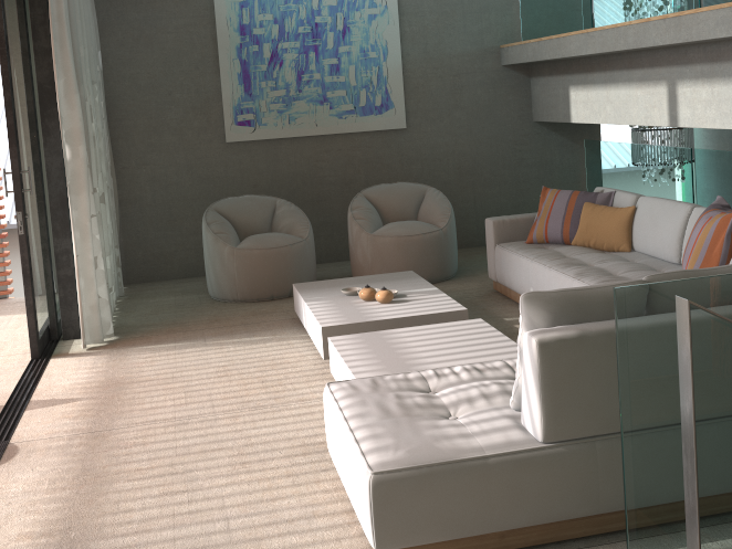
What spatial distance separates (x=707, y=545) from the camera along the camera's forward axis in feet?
10.0

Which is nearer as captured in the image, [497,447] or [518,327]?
[497,447]

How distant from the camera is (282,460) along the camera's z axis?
4.47 metres

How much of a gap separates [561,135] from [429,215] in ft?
7.16

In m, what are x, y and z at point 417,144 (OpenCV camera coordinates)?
(0.50, -1.27, 9.40)

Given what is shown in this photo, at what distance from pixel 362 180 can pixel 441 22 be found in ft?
5.62

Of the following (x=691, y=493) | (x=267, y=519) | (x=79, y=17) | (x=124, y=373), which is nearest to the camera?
(x=691, y=493)

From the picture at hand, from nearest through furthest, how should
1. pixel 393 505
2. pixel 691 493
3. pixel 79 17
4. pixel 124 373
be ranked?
pixel 691 493
pixel 393 505
pixel 124 373
pixel 79 17

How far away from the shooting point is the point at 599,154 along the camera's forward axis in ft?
30.6

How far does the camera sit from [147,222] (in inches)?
356

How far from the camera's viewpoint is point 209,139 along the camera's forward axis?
29.6ft

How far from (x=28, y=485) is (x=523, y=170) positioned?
6359 millimetres

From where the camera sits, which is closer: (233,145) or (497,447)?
(497,447)

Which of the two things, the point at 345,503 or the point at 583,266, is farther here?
the point at 583,266

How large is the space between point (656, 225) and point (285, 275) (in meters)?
3.00

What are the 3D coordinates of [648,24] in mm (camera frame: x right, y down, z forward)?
(1908, -1682, 6416)

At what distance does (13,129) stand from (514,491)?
440cm

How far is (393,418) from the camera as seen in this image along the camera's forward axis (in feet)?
12.1

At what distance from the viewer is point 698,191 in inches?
300

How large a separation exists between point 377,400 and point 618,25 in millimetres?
4146

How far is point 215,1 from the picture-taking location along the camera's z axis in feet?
28.8

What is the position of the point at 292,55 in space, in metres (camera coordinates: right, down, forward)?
(-0.69, -2.04, 9.00)

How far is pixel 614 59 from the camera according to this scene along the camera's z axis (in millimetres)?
7639
